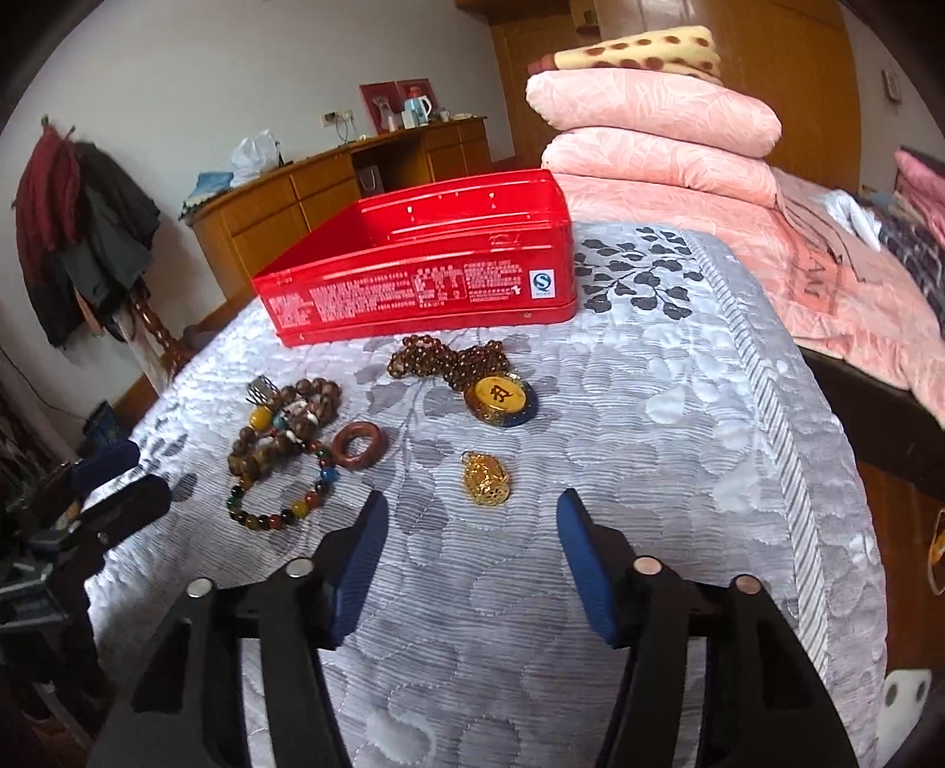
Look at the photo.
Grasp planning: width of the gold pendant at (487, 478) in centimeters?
In reality, the gold pendant at (487, 478) is 2.0cm wide.

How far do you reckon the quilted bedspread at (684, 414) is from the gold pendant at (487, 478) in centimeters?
From the quilted bedspread at (684, 414) to the gold pendant at (487, 478) it is 10.5cm.

